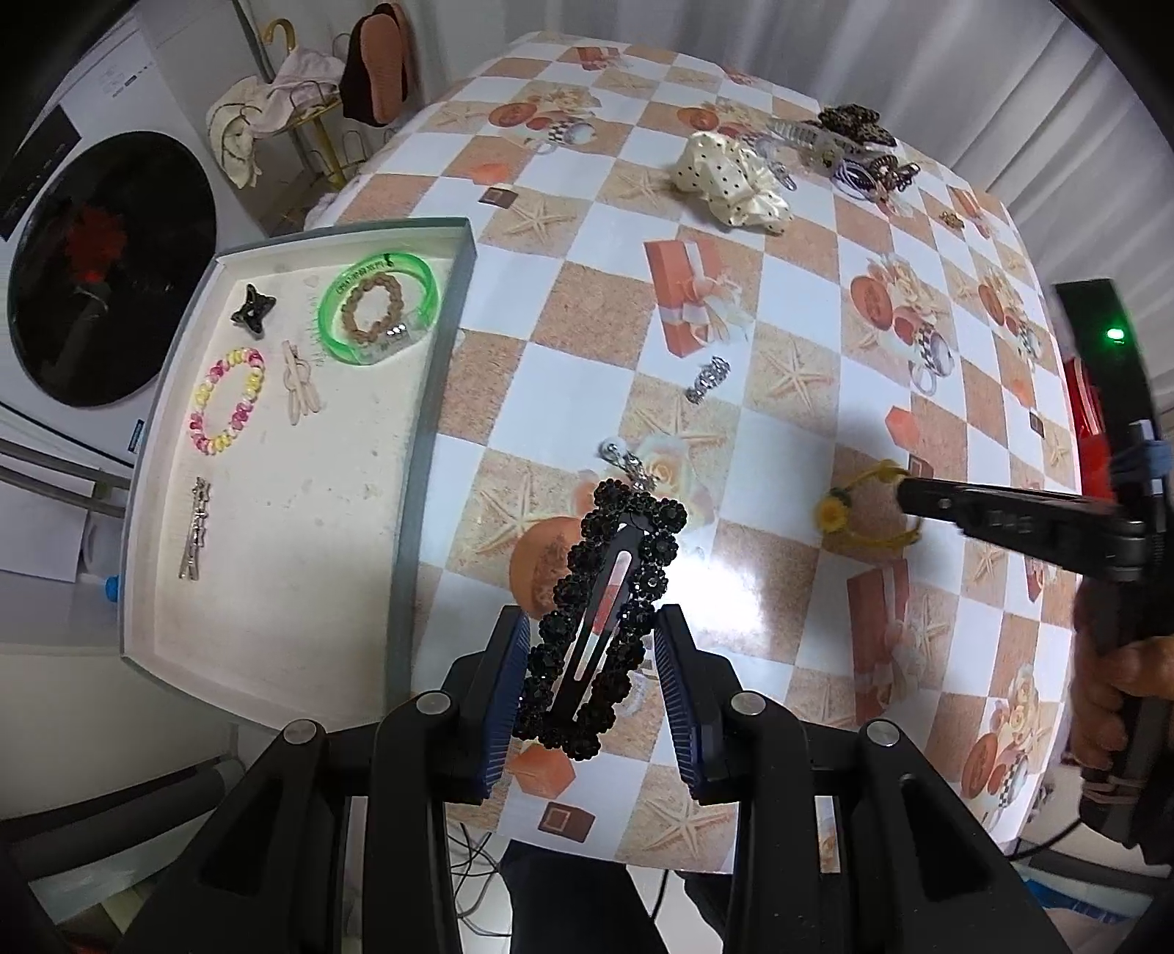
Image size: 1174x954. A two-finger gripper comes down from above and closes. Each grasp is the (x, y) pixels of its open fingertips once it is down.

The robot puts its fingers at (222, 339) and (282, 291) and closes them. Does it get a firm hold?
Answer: Yes

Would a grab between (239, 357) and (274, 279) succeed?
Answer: Yes

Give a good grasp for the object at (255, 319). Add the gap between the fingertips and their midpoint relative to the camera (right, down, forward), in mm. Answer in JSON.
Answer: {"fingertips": [[236, 340], [276, 286]], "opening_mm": 46, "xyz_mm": [-232, -130, 229]}

